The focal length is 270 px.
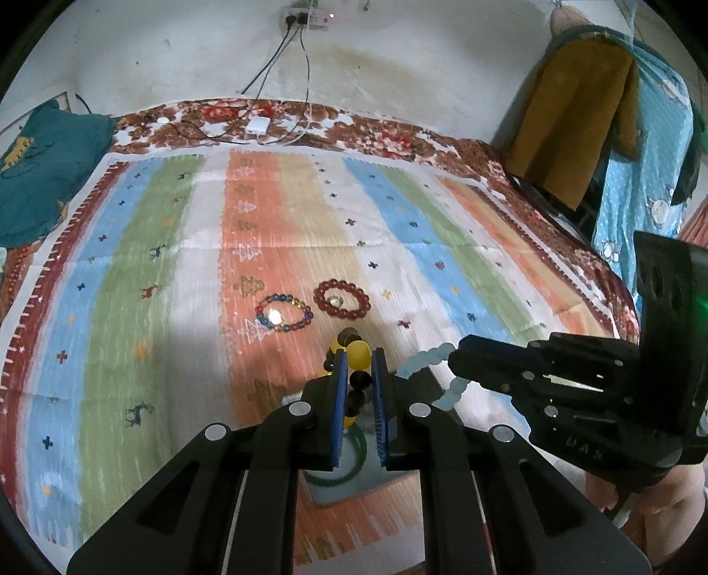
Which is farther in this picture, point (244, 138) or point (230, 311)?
point (244, 138)

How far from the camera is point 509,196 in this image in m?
1.002

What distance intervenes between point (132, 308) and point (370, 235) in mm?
403

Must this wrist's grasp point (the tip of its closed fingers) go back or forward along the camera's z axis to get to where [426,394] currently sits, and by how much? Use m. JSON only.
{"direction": "forward", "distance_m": 0.105}

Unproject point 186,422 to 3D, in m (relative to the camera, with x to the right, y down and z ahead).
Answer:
(-0.161, 0.122, 0.196)

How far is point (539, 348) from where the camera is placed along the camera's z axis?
0.135 m

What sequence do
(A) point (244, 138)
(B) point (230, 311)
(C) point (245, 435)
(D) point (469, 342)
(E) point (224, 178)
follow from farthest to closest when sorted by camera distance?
(A) point (244, 138) → (E) point (224, 178) → (B) point (230, 311) → (D) point (469, 342) → (C) point (245, 435)

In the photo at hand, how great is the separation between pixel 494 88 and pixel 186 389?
1.579 m

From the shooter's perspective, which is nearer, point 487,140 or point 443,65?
point 443,65

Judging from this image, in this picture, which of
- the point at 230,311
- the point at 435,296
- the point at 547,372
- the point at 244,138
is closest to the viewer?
the point at 547,372

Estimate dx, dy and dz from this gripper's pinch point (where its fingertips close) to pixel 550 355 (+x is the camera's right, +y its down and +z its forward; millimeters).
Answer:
(117, 4, 2)

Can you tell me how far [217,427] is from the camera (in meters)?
0.065

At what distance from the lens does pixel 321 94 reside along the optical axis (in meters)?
0.844

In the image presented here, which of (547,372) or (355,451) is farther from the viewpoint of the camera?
(355,451)

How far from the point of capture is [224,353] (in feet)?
0.859

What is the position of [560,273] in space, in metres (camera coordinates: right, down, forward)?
(0.622, -0.059, 0.673)

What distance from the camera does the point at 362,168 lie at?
2.336 feet

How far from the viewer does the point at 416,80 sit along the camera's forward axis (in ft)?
2.868

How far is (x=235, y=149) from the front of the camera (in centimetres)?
59.8

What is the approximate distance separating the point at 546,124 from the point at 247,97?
1.292 metres

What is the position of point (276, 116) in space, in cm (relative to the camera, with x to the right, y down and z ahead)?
(-29.3, -62.6, 79.3)

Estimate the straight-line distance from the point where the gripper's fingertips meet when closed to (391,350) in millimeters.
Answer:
206

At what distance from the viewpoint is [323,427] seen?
0.244 feet

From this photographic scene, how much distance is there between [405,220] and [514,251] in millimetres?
348

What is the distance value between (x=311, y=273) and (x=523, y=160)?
1.220m

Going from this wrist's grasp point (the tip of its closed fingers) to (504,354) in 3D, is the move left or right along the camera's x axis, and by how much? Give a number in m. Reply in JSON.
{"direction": "right", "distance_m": 0.081}

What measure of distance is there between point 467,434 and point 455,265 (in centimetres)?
47.4
